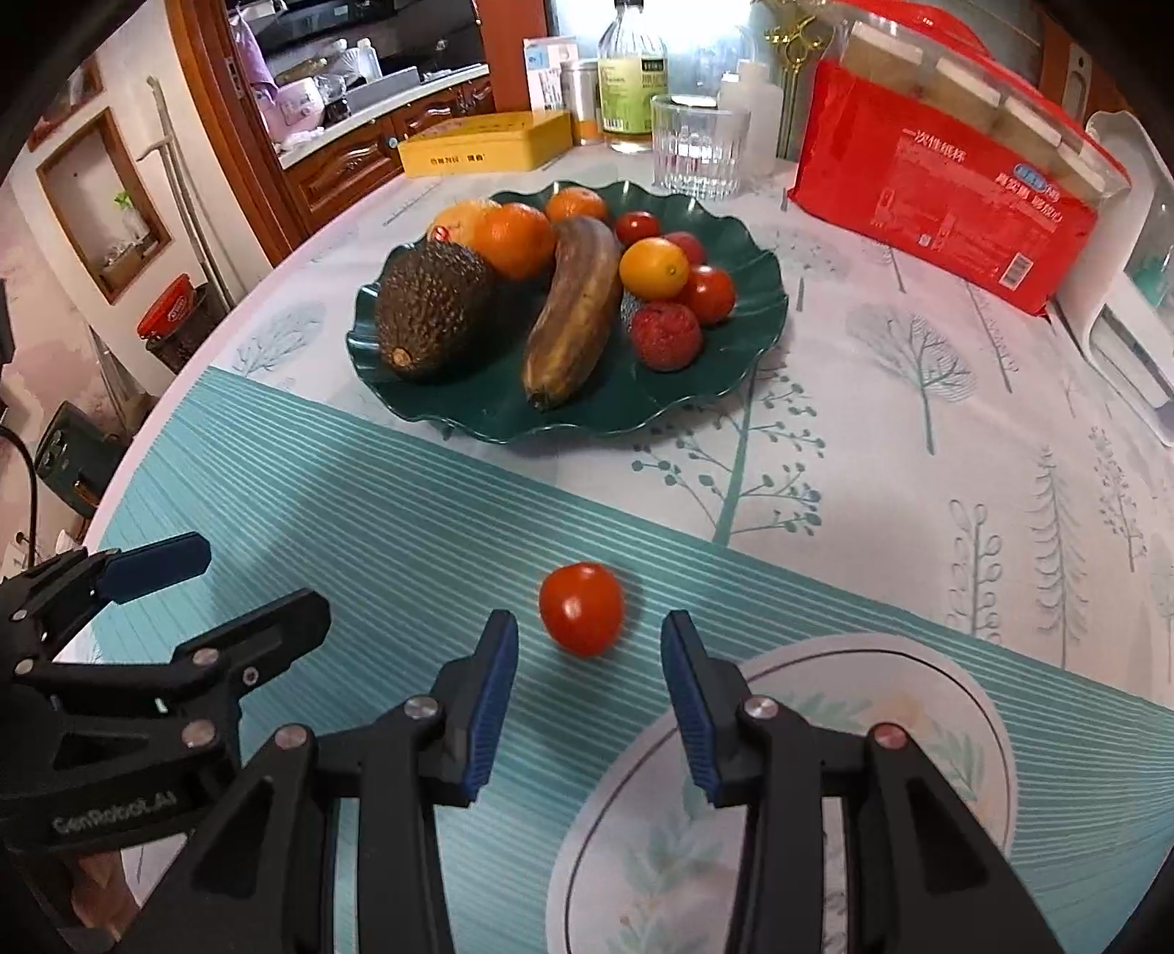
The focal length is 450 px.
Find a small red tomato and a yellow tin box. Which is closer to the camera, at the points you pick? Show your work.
Small red tomato: pixel (580, 607), depth ~ 13.6 cm
Yellow tin box: pixel (483, 144), depth ~ 33.9 cm
Comparison: 13.6 < 33.9
Closer: small red tomato
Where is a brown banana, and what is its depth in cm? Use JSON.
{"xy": [574, 310], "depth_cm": 17.7}
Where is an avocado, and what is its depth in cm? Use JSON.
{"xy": [431, 310], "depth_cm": 17.2}
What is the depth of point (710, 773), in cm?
7.0
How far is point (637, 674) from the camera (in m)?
0.146
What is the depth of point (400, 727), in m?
0.069
